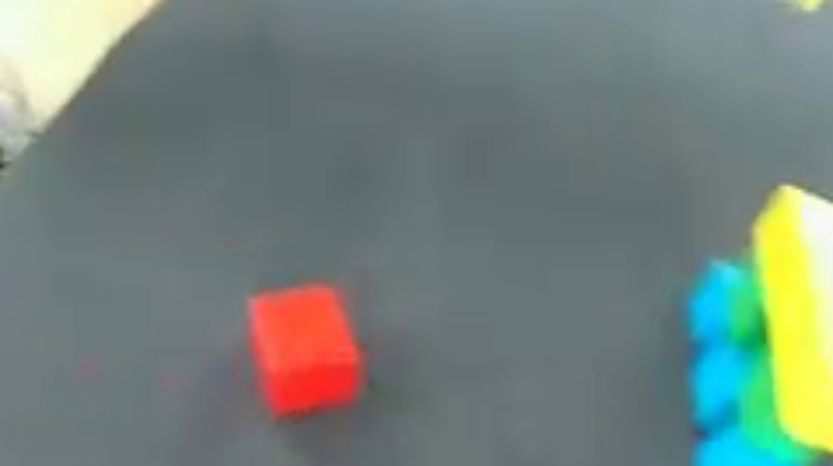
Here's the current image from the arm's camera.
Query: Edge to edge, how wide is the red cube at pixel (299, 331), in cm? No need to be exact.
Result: 3 cm
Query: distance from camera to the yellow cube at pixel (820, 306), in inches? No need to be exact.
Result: 8 in
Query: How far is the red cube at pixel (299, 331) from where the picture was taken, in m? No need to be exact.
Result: 0.25 m
